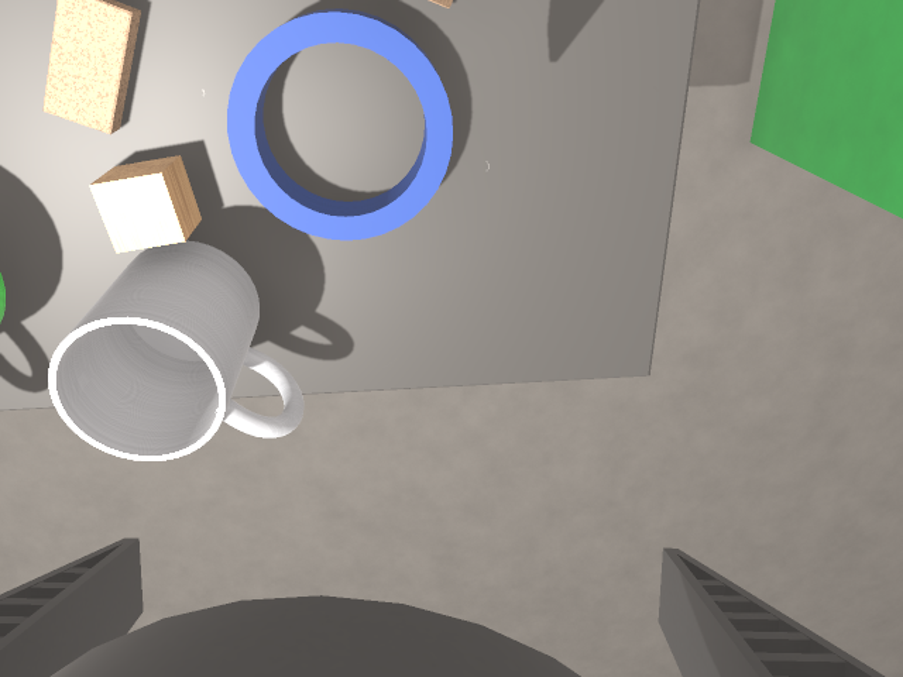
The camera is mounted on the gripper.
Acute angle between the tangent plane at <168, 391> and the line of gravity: 0°
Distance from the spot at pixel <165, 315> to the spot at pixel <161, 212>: 2.2 in
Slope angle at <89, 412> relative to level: 90°
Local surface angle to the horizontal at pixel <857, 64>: 90°
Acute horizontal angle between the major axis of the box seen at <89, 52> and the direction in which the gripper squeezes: 69°
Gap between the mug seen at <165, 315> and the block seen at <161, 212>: 0.3 in
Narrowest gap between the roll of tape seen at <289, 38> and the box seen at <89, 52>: 1.8 in
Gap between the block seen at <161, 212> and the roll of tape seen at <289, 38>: 1.2 in
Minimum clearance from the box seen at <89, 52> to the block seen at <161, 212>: 0.6 in
